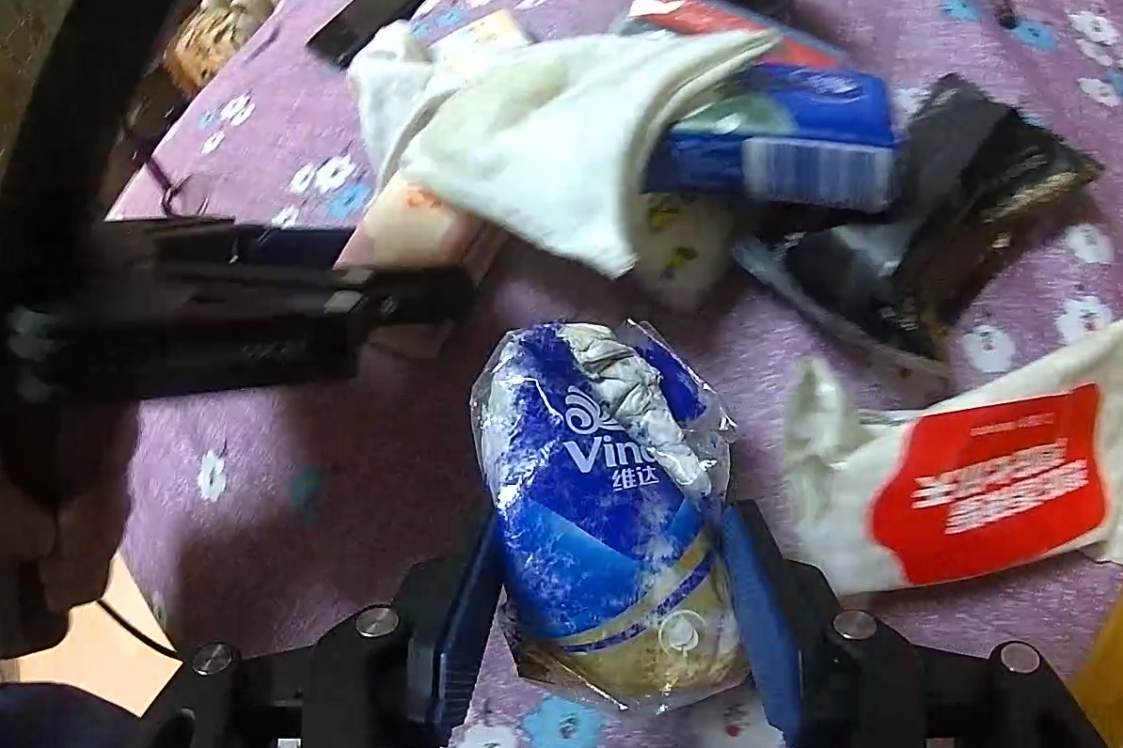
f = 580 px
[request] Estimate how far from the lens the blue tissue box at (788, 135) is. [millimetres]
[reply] About 128 millimetres
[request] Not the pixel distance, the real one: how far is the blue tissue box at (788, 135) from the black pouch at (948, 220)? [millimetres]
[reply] About 55 millimetres
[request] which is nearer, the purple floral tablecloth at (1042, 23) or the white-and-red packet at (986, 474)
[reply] The white-and-red packet
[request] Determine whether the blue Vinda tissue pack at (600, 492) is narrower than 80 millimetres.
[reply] Yes
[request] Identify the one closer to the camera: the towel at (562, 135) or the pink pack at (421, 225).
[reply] The towel
